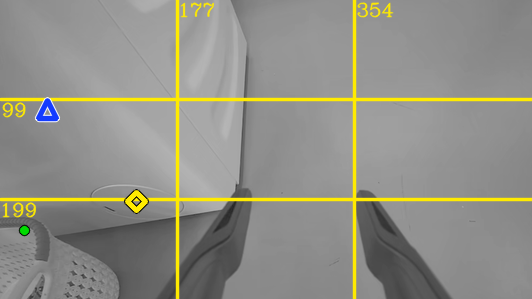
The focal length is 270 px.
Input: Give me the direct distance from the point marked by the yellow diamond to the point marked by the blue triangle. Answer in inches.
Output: 6.4in.
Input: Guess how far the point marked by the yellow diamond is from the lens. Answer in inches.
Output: 13.7in.
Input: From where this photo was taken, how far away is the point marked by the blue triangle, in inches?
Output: 8.5in.
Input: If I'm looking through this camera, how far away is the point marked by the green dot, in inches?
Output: 13.0in.
